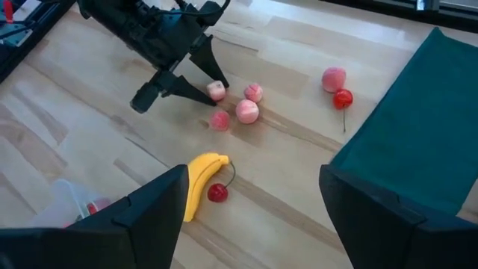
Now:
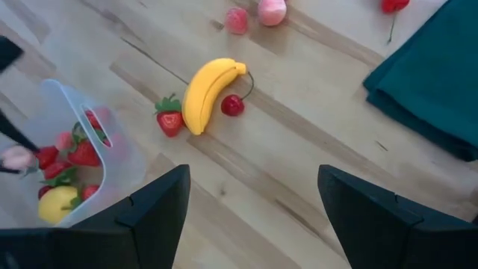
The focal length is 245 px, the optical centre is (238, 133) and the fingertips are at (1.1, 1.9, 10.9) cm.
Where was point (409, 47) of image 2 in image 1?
[361, 135]
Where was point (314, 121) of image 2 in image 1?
[289, 203]
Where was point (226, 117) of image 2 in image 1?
[213, 204]
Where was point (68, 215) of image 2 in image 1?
out of view
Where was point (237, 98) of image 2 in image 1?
[222, 186]
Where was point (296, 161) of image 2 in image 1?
[278, 243]
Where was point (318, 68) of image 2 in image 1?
[289, 156]
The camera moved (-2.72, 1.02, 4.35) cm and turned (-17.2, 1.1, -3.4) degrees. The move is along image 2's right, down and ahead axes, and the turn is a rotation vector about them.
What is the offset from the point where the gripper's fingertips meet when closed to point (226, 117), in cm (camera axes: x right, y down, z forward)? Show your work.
In image 1: (213, 204)
Lens distortion: small
Without the rotation = (213, 204) rotated by (17.2, -1.1, 3.4) degrees = (207, 127)
Parallax in x = 207 - 226 = -19 px
Pixels from centre = 207 - 238 = -31 px
Depth = (focal length * move right - pixels from centre * move ahead) / parallax = (245 * (-2.72) - (-31) * 4.35) / (-19) = (-666.4 - (-134.85)) / (-19) = -531.55 / (-19) = 28.0 cm
Right of the camera = (x - centre x) * depth / focal length = (226 - 238) * 28.0 / 245 = -1.4 cm
Down from the camera = (y - centre y) * depth / focal length = (117 - 133) * 28.0 / 245 = -1.8 cm
From the fingertips = (right, down, depth) - fingertips = (-1.4, -1.8, 28.0) - (1.1, 1.9, 10.9) = (-2.5, -3.7, 17.1) cm
Between the fingers? no
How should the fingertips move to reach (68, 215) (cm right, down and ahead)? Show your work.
In image 1: out of view, so can't triangulate
Depth: about 24.5 cm
Right of the camera: about -17.3 cm
Down from the camera: about 8.3 cm
From the fingertips = (right, down, depth) - fingertips = (-17.3, 8.3, 24.5) - (1.1, 1.9, 10.9) = (-18.4, 6.4, 13.6) cm
Between the fingers? no
